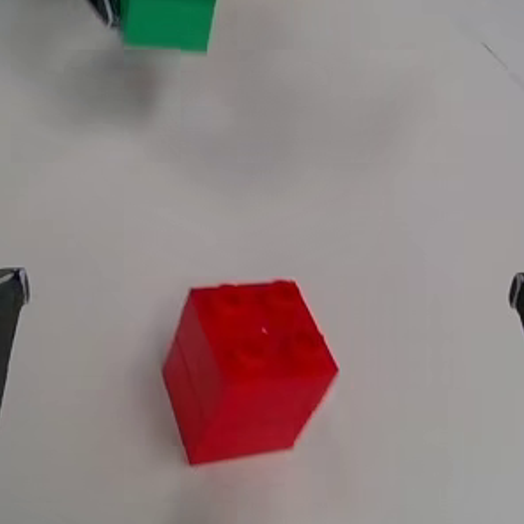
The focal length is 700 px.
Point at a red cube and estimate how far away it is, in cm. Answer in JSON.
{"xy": [248, 367], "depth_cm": 16.5}
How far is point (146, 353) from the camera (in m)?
0.205
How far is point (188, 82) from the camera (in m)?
0.308
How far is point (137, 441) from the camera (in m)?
0.186
